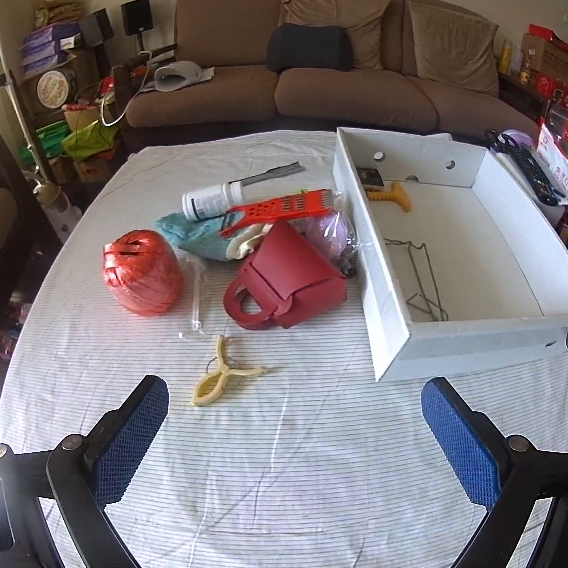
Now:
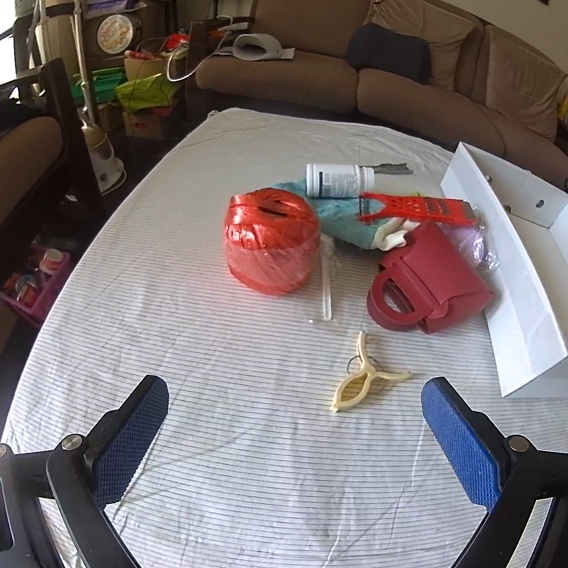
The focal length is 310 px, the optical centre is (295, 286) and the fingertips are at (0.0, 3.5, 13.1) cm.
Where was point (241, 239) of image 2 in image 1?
[109, 280]
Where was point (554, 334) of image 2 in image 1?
[397, 314]
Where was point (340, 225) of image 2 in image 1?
[203, 244]
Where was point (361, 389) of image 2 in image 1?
[216, 386]
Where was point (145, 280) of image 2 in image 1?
[69, 321]
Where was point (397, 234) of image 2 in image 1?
[248, 241]
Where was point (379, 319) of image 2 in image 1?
[238, 322]
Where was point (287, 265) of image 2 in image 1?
[146, 292]
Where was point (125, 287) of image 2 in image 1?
[57, 329]
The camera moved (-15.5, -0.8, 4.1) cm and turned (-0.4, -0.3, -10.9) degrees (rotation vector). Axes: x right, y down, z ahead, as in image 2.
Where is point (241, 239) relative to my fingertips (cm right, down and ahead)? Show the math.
In image 1: (109, 280)
Lens distortion: too large to triangulate
Depth ≈ 26.2 cm
Right of the camera = (x − centre x) × depth ÷ focal length = (241 − 295) × 26.2 ÷ 310 = -4.6 cm
Down from the camera = (y − centre y) × depth ÷ focal length = (239 − 286) × 26.2 ÷ 310 = -4.0 cm
Offset = (right, down, depth) − fingertips = (-4.6, -4.0, 26.2) − (0.0, 3.5, 13.1) = (-4.6, -7.5, 13.1) cm
If I closed now, would that point be between the fingertips? no
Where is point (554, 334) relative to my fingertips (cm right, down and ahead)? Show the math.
In image 1: (397, 314)
Lens distortion: too large to triangulate
Depth ≈ 20.4 cm
Right of the camera ≈ 23.5 cm
Down from the camera ≈ 4.4 cm
Offset = (right, down, depth) − fingertips = (23.5, 4.4, 20.4) − (0.0, 3.5, 13.1) = (23.5, 0.9, 7.3) cm
If I closed now, would that point be between the fingertips? no
